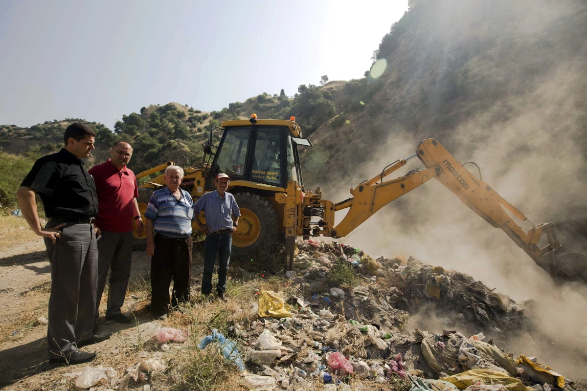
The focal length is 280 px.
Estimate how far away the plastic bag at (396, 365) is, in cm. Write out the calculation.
Edge pixels: (400, 353), (400, 377)
Real size ≈ 23.8 cm
Apparent size = 377 - 353 = 24 px
Depth = focal length · real size / apparent size = 280 · 23.8 / 24 = 277.7 cm
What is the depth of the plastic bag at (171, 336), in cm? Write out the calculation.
Edge pixels: (155, 335), (187, 335)
Real size ≈ 31.0 cm
Apparent size = 187 - 155 = 32 px
Depth = focal length · real size / apparent size = 280 · 31.0 / 32 = 271.2 cm
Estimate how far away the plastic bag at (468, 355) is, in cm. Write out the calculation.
Edge pixels: (468, 339), (468, 368)
Real size ≈ 28.0 cm
Apparent size = 368 - 339 = 29 px
Depth = focal length · real size / apparent size = 280 · 28.0 / 29 = 270.3 cm
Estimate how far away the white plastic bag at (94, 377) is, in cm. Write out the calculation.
Edge pixels: (75, 386), (114, 369)
Real size ≈ 32.8 cm
Apparent size = √((114 - 75)² + (386 - 369)²) = 43 px
Depth = focal length · real size / apparent size = 280 · 32.8 / 43 = 213.6 cm
